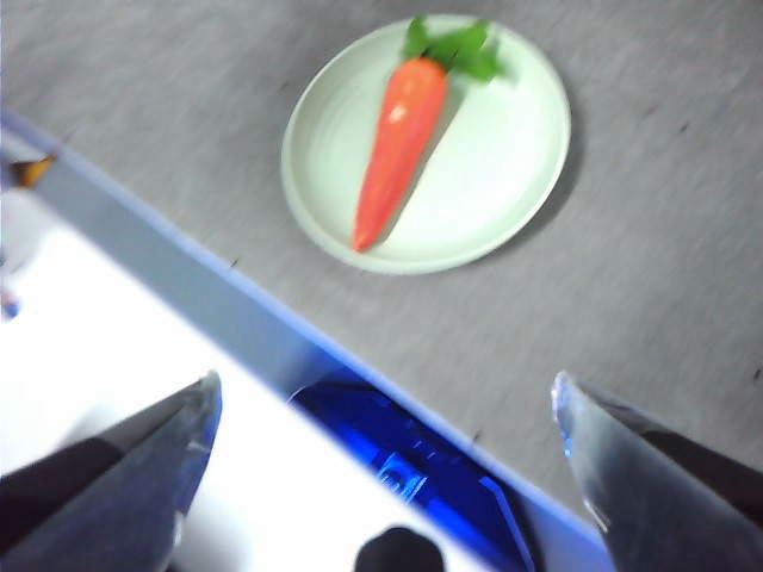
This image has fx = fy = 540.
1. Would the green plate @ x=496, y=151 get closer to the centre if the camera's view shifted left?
no
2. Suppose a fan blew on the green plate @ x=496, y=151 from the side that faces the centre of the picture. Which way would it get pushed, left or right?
right
